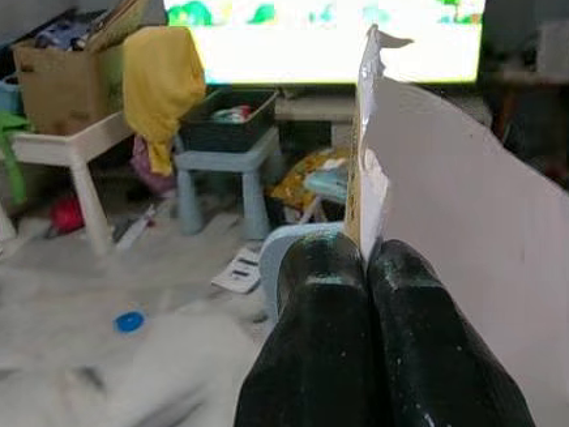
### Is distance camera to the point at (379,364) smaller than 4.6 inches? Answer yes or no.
Yes.

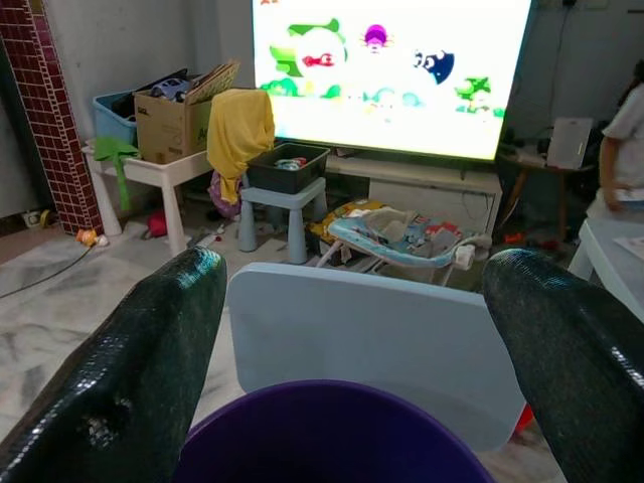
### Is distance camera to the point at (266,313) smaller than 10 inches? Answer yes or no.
No.

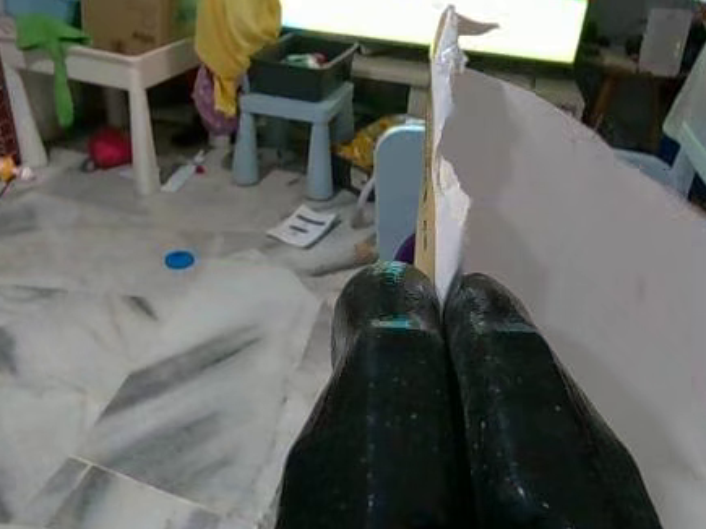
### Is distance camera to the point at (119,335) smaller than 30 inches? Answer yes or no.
No.

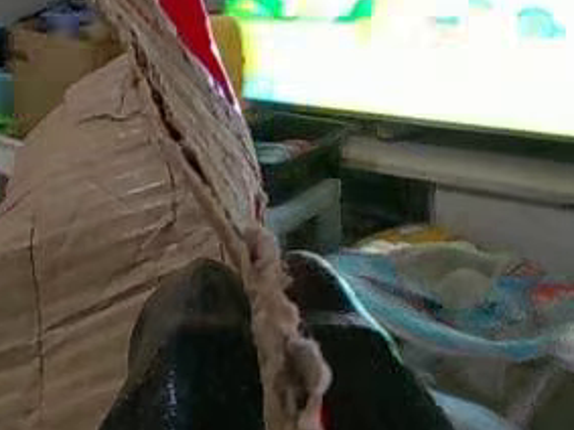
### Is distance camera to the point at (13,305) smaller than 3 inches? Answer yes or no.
No.

